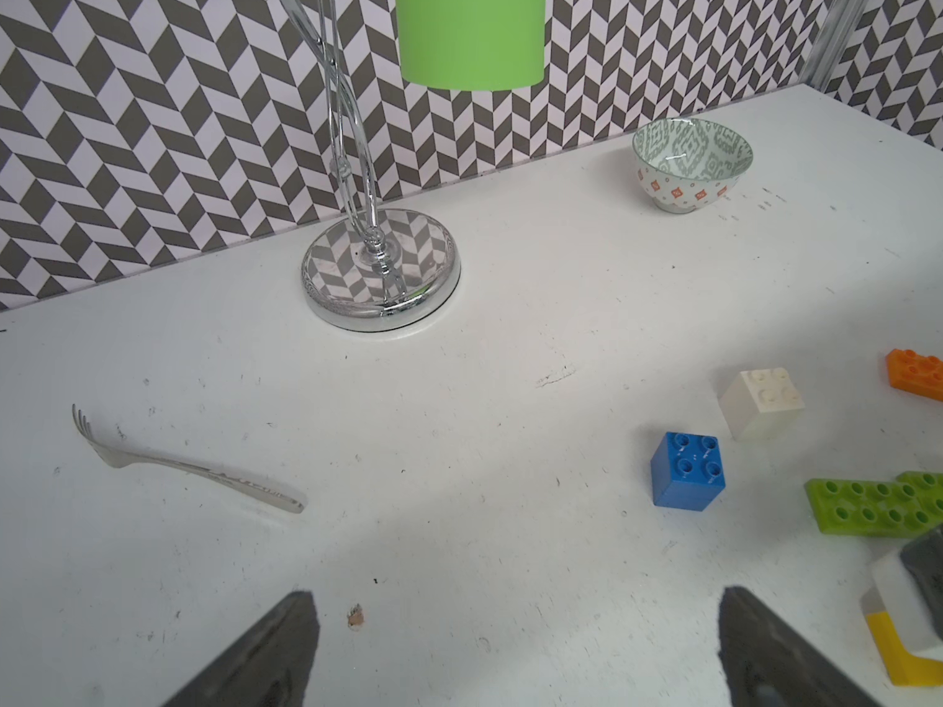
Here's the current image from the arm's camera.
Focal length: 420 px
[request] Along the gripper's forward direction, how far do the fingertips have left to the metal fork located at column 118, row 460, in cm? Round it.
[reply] 16cm
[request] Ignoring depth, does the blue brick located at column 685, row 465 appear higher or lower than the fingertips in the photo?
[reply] Higher
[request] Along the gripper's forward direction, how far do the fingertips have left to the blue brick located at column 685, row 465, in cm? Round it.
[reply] 13cm
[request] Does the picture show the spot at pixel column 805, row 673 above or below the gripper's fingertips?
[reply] Below
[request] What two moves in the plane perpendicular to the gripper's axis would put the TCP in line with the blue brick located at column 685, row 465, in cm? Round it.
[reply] 12cm to the right and 8cm down
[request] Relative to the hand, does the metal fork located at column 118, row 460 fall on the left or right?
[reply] Left
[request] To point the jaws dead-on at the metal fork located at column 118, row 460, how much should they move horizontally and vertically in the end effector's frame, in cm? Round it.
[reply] 26cm to the left and 10cm down
